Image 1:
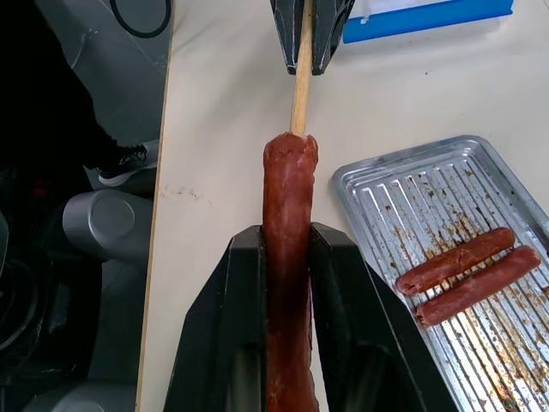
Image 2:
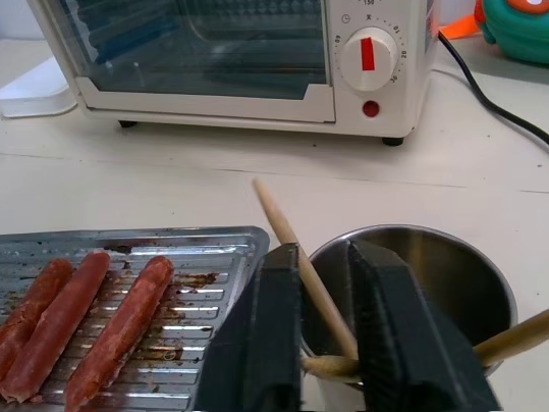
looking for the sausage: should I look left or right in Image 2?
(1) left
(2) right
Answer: (1) left
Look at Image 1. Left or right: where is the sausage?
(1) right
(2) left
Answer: (1) right
